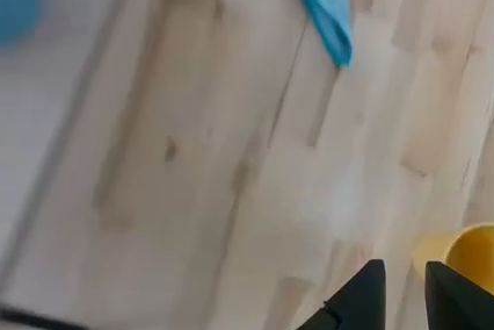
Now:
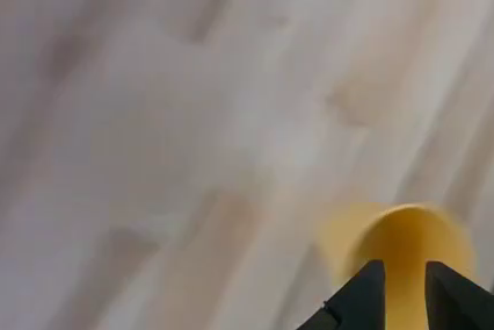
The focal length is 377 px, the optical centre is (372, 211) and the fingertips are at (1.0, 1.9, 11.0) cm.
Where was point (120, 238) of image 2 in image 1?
[286, 283]
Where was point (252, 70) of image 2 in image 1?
[347, 155]
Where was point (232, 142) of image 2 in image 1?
[343, 204]
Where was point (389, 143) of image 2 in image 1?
[449, 184]
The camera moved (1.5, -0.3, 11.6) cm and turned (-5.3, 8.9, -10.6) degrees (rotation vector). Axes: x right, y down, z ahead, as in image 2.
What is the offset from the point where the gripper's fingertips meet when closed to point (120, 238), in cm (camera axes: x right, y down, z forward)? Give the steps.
Match in image 1: (286, 283)
Lens distortion: small
With the camera's turn undone = (286, 283) rotated by (5.3, -8.9, 10.6) degrees = (214, 227)
Parallax in x = 214 - 120 = 94 px
Pixels from centre = 214 - 372 = -158 px
Depth = (focal length * move right - pixels from centre * move ahead) / parallax = (377 * 1.5 - (-158) * 11.6) / 94 = (565.5 - (-1832.8)) / 94 = 2398.3 / 94 = 25.5 cm
Right of the camera ~ -17.3 cm
Down from the camera ~ 1.9 cm
Offset = (right, down, depth) - fingertips = (-17.3, 1.9, 25.5) - (1.0, 1.9, 11.0) = (-18.3, 0.0, 14.5) cm
Between the fingers? no
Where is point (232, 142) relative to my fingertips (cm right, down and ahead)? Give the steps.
Match in image 1: (343, 204)
Lens distortion: small
With the camera's turn undone = (343, 204) rotated by (5.3, -8.9, 10.6) degrees = (288, 158)
Parallax in x = 288 - 232 = 56 px
Pixels from centre = 288 - 372 = -84 px
Depth = (focal length * move right - pixels from centre * move ahead) / parallax = (377 * 1.5 - (-84) * 11.6) / 56 = (565.5 - (-974.4)) / 56 = 1539.9 / 56 = 27.5 cm
Right of the camera = (x - centre x) * depth / focal length = (232 - 372) * 27.5 / 377 = -10.2 cm
Down from the camera = (y - centre y) * depth / focal length = (142 - 211) * 27.5 / 377 = -5.0 cm
Offset = (right, down, depth) - fingertips = (-10.2, -5.0, 27.5) - (1.0, 1.9, 11.0) = (-11.2, -6.9, 16.5) cm
Between the fingers? no
